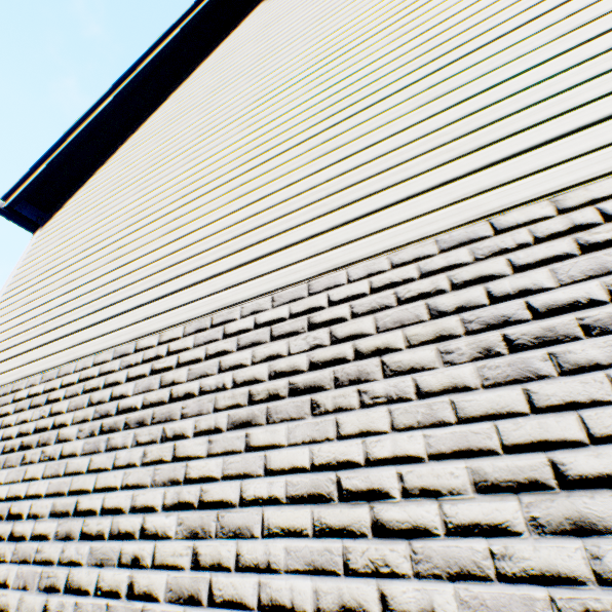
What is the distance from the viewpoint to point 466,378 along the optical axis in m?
1.32

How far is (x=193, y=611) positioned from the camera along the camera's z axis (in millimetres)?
1414

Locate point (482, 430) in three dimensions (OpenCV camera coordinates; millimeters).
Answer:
(655, 463, 1212)

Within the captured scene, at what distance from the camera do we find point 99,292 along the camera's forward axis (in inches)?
134

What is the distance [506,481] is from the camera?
111 cm

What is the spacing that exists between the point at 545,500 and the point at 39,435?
3.33 m

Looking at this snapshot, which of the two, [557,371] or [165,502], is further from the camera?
[165,502]

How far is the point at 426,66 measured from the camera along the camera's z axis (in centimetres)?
250

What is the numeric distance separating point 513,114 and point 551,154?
1.37 ft

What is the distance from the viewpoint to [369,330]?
1.65 meters

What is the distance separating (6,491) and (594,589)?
349 centimetres

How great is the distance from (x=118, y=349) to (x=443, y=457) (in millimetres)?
2517

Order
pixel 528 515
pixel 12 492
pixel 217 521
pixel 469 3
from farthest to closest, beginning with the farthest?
pixel 469 3 > pixel 12 492 > pixel 217 521 > pixel 528 515

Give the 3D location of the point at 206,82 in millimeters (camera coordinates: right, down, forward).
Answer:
(-1554, -3514, 5183)

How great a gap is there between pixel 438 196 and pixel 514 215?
1.37 ft

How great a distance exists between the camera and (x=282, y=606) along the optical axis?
4.13ft

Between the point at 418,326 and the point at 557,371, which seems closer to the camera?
the point at 557,371

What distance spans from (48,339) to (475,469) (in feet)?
13.1

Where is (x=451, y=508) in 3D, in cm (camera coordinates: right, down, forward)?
(51, 71, 115)

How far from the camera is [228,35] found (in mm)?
5980

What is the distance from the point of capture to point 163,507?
1.74m

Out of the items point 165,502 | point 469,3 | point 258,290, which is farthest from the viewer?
point 469,3

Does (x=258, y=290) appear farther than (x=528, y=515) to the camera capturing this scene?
Yes
